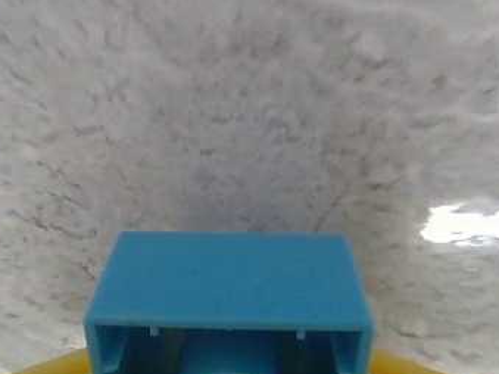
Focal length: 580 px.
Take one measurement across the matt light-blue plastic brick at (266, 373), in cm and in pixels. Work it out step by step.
Real size ≈ 2.9 cm
Edge pixels: (93, 373), (365, 373)
Size in the image = 365 - 93 = 272 px
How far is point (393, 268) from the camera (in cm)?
10.2
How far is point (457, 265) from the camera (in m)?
0.100
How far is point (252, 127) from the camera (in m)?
0.097
